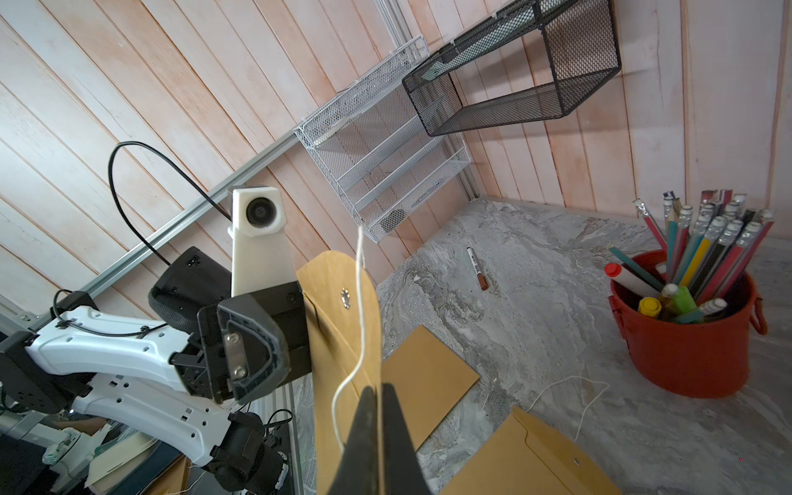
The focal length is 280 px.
Operator: How far should you strafe to line up with the red pencil cup near x=685, y=343? (in centimeters)
Robot: right: 29
Operator: How far does the hand have to reach forward to get level with the red pencil cup near x=685, y=343? (in centimeters)
Robot: 13
